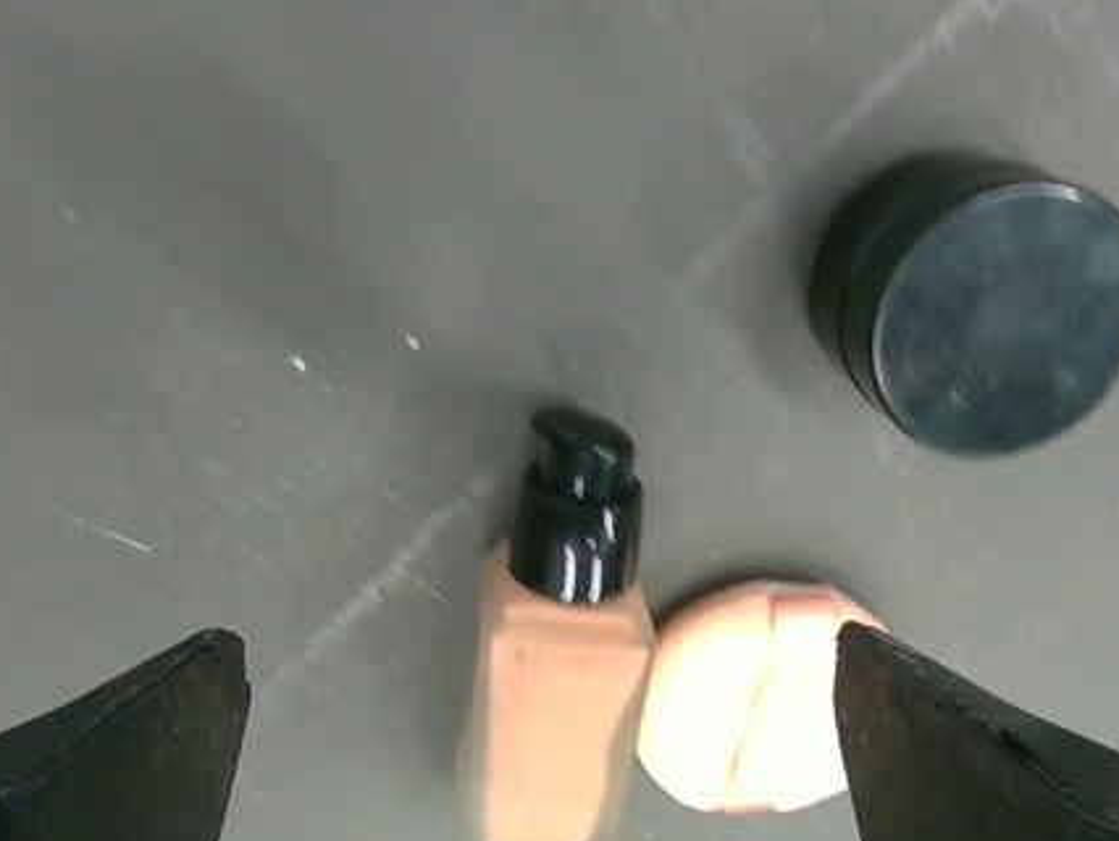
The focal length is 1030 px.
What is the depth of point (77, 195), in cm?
17.4
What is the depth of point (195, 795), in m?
0.128
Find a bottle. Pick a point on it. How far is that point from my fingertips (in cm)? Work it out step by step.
Where the fingertips would meet: pixel (534, 651), depth ≈ 14.9 cm
Bottle: pixel (563, 611), depth ≈ 18.6 cm
Ahead = object depth - fingertip depth = 18.6 - 14.9 = 3.7 cm
Right of the fingertips ≈ 0.5 cm
Down from the fingertips ≈ -0.3 cm
Total distance = √(ahead² + right² + down²) = √(3.7² + 0.5² + (-0.3)²) = 3.7 cm
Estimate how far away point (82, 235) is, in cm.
17.7
